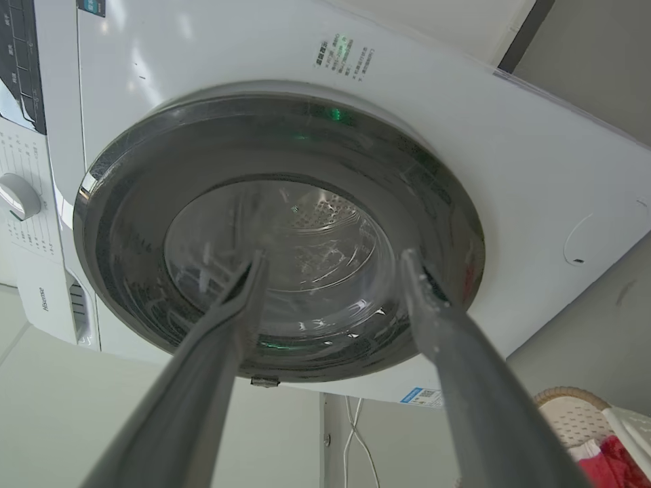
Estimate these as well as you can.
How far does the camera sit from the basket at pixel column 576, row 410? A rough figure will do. 16 in.
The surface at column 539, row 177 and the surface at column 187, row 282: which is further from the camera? The surface at column 187, row 282.
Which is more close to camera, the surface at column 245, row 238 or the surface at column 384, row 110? The surface at column 384, row 110.
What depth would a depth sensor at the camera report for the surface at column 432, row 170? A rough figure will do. 13 in.
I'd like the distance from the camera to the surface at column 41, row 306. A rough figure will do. 20 in.
